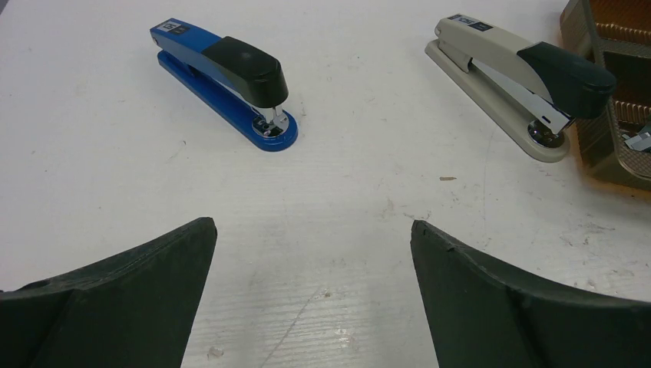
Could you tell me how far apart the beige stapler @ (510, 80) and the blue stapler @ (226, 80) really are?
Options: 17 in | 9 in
9 in
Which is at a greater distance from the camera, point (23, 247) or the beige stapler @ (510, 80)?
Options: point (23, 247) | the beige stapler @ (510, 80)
the beige stapler @ (510, 80)
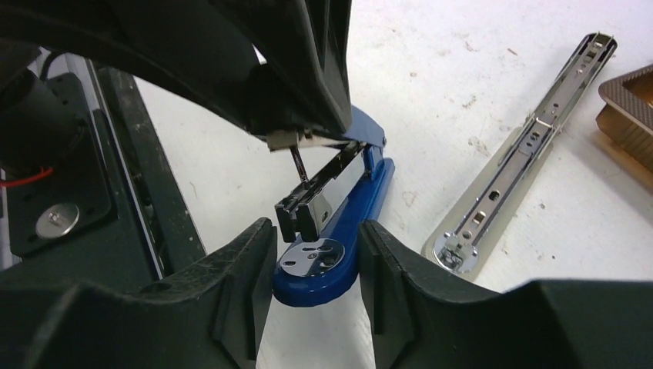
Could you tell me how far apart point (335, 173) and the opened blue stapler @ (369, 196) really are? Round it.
1 in
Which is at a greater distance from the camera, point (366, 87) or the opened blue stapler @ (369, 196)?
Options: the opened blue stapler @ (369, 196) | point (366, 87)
point (366, 87)
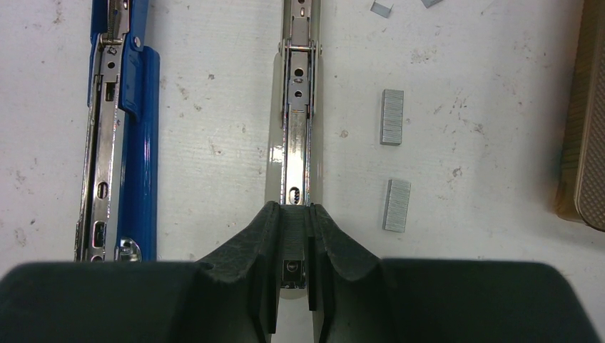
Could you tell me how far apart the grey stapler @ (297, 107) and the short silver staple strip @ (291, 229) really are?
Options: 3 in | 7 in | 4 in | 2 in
3 in
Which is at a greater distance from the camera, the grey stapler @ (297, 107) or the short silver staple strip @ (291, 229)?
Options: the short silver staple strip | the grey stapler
the grey stapler
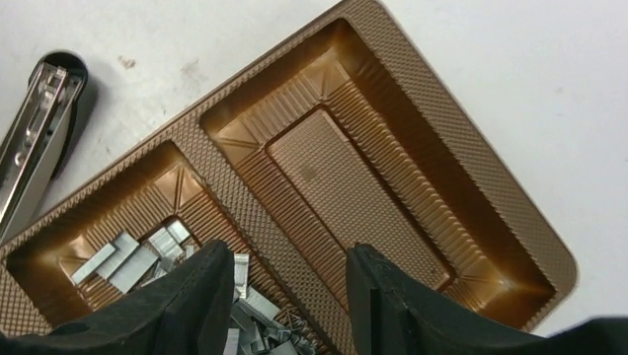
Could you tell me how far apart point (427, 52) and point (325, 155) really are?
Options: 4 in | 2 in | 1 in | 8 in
4 in
